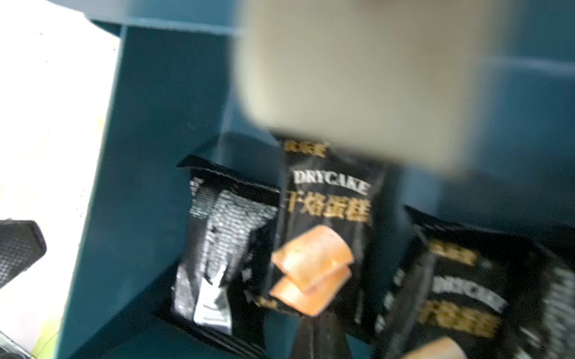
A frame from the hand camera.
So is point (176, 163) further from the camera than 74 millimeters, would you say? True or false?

true

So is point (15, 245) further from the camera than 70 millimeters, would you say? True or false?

true

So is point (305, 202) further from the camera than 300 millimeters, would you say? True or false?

false

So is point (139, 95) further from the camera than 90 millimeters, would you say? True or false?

true

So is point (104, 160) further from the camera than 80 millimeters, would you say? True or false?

true

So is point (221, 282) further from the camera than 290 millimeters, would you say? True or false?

false

